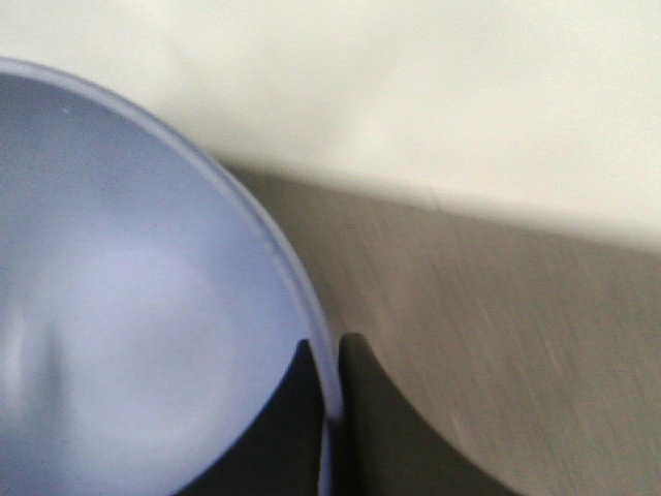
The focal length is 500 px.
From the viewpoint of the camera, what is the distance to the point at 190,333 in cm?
14.5

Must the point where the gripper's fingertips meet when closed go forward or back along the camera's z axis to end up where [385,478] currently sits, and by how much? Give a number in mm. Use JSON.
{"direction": "back", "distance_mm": 54}

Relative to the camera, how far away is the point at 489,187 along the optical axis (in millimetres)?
409

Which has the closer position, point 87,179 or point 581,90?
point 87,179

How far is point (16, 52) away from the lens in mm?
419

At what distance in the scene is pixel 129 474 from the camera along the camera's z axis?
144 mm

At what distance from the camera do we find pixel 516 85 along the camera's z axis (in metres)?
0.326

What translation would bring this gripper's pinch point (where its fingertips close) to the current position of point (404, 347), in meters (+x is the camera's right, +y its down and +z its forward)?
(0.047, 0.044, 0.232)

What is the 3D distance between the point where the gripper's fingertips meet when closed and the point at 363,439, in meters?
0.041

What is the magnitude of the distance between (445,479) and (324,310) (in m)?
0.304

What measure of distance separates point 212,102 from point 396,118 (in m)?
0.150

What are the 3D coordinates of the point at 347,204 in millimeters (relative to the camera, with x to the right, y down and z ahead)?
(11, -28, 420)

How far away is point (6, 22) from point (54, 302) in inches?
14.02

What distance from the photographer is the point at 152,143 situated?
12.3cm

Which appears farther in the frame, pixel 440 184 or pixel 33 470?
pixel 440 184

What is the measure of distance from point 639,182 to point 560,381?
0.155 meters

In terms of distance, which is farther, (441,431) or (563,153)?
(563,153)

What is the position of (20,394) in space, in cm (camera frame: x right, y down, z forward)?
(-9.1, 4.5, 14.8)

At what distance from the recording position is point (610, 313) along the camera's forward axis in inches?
14.23

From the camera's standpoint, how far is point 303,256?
1.281 feet

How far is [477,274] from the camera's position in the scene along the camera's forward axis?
0.380 metres

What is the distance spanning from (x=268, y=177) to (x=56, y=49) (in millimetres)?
193

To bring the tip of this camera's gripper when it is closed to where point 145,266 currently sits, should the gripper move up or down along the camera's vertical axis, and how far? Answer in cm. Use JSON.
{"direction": "up", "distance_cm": 2.4}

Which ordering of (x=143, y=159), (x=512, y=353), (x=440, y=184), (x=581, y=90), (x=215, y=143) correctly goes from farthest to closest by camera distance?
(x=215, y=143), (x=440, y=184), (x=512, y=353), (x=581, y=90), (x=143, y=159)

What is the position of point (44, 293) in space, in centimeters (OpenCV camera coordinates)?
(-8.3, 1.6, 14.7)

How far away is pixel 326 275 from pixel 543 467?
0.611 feet

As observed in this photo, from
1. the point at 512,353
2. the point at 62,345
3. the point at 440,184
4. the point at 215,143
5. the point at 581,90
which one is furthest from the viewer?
the point at 215,143
